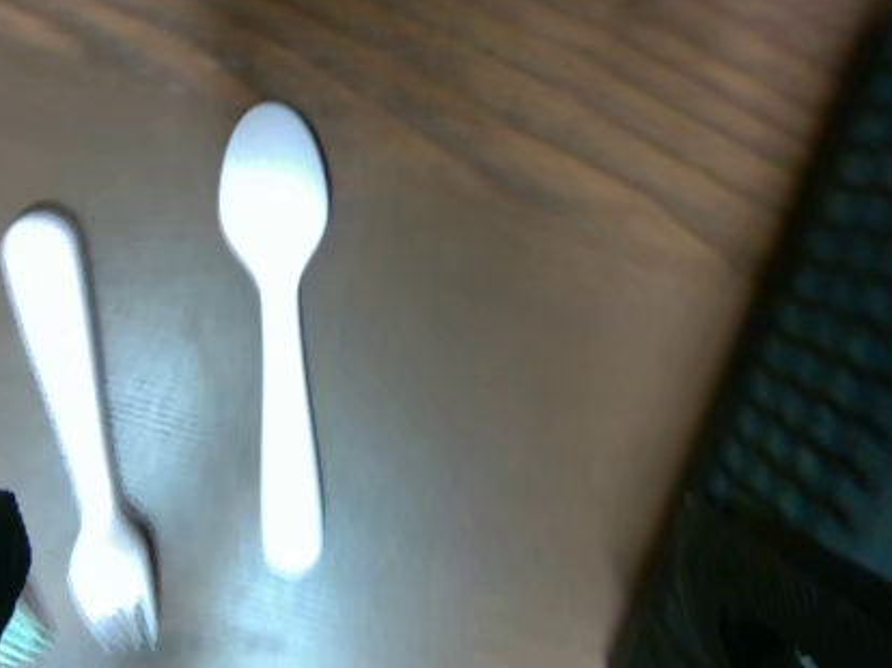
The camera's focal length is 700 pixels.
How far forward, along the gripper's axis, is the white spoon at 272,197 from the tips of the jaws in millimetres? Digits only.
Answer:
137
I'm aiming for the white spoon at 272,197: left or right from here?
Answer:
left
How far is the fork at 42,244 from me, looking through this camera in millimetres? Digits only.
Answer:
219
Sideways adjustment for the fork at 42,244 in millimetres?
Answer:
94 to the left
